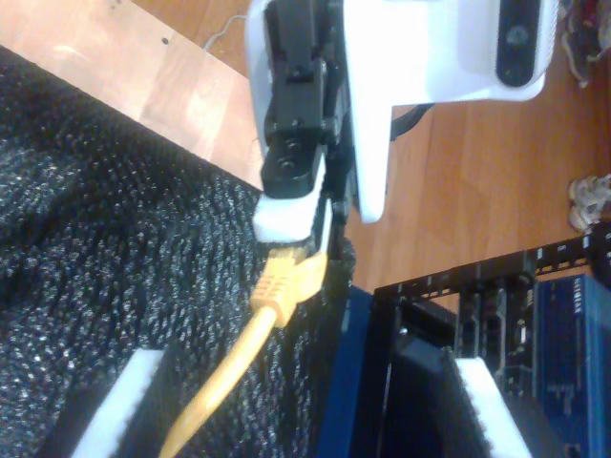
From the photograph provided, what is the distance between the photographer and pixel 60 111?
1.528ft

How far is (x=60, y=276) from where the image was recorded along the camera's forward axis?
43.9 cm

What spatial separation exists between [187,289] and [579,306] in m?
0.343

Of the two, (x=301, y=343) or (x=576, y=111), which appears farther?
(x=576, y=111)

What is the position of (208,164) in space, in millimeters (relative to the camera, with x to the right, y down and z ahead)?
(-98, -59, 549)

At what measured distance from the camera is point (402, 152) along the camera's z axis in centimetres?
222.3

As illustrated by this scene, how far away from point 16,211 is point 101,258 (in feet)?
0.229

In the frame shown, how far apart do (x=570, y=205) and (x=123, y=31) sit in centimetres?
278.3

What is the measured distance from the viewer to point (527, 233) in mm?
2654

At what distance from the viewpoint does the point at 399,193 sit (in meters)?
2.148

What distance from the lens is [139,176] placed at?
49.6cm

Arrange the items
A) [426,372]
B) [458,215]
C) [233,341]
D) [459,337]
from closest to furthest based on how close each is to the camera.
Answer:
[233,341] → [459,337] → [426,372] → [458,215]

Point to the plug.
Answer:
(285, 276)

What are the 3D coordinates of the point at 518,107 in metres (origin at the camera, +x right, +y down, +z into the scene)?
(1.016, -0.590, 2.883)

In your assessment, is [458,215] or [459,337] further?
[458,215]

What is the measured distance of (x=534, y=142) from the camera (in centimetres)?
289.1

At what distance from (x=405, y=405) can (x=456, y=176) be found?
6.140 feet

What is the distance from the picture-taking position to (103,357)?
1.467 feet
